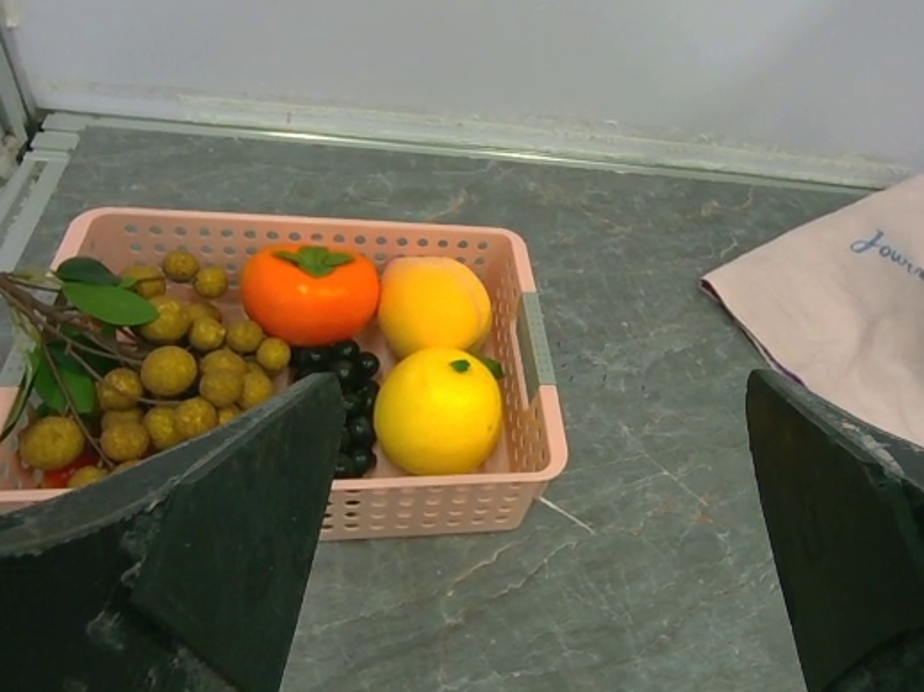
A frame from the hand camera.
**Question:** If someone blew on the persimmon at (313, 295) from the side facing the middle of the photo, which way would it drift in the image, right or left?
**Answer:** Left

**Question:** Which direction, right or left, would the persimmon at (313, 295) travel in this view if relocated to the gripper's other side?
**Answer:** Right

